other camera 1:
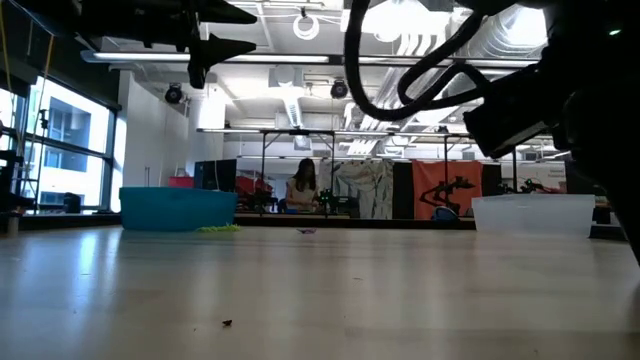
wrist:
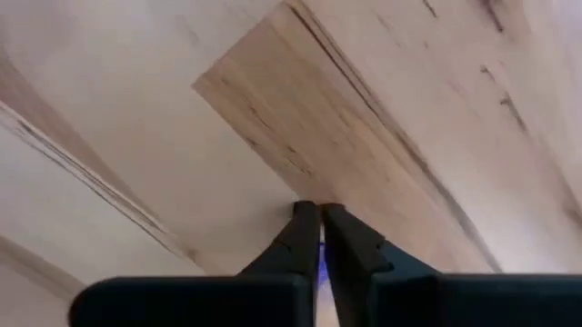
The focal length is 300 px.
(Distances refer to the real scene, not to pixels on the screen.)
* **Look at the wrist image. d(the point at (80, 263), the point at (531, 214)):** 16.8 centimeters
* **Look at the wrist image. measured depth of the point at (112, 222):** 9.6 centimeters
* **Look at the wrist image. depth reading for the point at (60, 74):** 7.6 centimeters
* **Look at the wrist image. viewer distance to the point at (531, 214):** 11.4 centimeters
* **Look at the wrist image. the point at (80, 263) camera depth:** 10.2 centimeters
